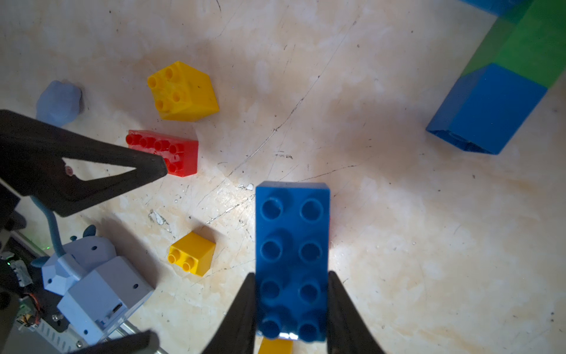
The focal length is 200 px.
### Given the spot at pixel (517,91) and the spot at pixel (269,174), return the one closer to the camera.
the spot at pixel (517,91)

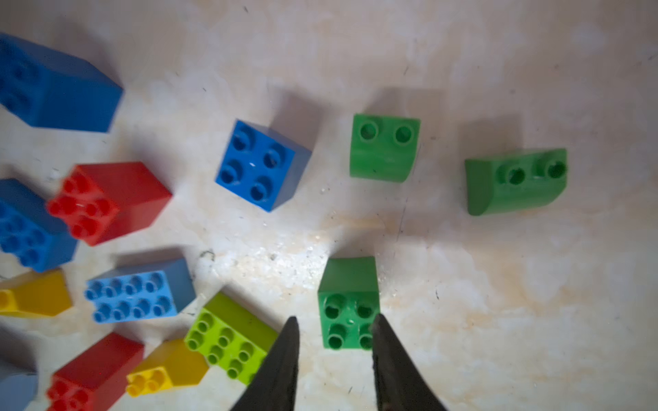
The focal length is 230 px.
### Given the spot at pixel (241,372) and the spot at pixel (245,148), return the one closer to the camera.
the spot at pixel (245,148)

